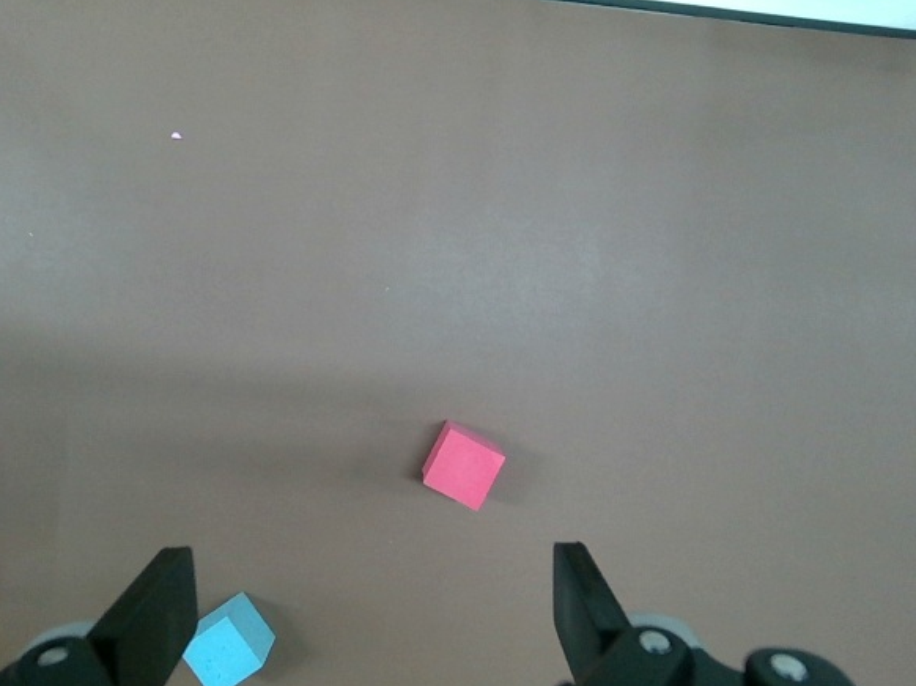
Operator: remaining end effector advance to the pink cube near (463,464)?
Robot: 40.3cm
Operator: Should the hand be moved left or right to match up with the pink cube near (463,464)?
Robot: right
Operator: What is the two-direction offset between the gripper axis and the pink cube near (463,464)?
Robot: right 6.0cm and down 11.6cm
